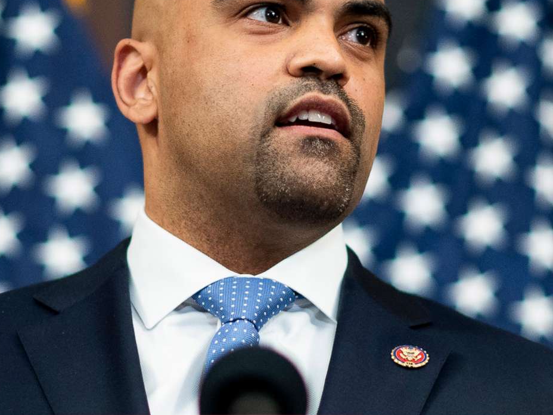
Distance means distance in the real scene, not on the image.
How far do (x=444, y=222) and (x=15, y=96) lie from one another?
1.42 metres

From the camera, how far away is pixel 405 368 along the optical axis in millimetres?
2313

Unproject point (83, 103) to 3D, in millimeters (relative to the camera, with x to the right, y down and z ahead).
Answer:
(-610, -328, 4459)

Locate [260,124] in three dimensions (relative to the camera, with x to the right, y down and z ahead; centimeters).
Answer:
(-3, -15, 250)

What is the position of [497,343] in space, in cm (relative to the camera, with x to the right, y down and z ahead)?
(39, 24, 249)

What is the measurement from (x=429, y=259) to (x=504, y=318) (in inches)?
11.7

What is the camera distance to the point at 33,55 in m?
4.51

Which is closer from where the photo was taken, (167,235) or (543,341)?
(167,235)

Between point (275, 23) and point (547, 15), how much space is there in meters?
2.30

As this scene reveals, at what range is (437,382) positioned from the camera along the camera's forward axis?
7.70ft

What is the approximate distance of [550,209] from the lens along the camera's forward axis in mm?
4516

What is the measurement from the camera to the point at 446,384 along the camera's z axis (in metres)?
2.35

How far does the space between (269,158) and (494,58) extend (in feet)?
7.66

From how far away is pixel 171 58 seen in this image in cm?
272

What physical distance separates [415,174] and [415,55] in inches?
16.7

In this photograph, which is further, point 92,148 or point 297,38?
point 92,148

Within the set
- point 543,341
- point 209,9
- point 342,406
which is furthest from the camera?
point 543,341

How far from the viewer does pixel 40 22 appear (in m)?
4.52

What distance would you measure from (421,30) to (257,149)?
237 centimetres

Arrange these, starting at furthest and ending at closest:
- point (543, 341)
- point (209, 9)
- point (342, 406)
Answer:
point (543, 341)
point (209, 9)
point (342, 406)

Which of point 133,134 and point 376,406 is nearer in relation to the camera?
point 376,406

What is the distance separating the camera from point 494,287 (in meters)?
4.43

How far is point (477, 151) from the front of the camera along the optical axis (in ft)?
15.0
